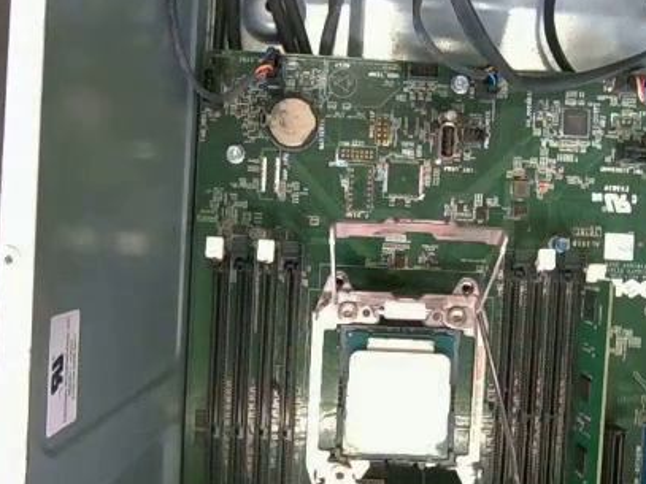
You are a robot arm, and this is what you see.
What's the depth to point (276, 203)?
about 27.7 centimetres
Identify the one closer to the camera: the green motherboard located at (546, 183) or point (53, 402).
point (53, 402)
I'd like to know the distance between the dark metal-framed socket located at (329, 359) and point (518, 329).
about 8.4 centimetres
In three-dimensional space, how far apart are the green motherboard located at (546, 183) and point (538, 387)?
about 9.1 centimetres
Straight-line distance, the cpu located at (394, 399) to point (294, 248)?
about 7.7 centimetres
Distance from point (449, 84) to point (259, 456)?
about 18.3 centimetres
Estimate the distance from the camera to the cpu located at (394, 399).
about 26.7 centimetres
